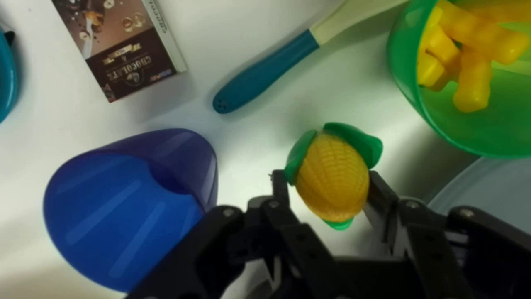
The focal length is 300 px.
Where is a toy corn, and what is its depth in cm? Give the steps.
Pixel: (334, 154)
Endpoints: (312, 211), (352, 126)
Size in the image = √((352 - 312)² + (211 - 126)²) = 94 px
True size ≈ 5.1 cm
Depth = focal length · true size / size in the image = 300 · 5.1 / 94 = 16.3 cm
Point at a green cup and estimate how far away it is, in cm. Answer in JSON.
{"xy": [489, 132], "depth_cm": 13.3}
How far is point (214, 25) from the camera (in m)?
0.18
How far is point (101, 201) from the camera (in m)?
0.17
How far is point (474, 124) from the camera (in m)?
0.14
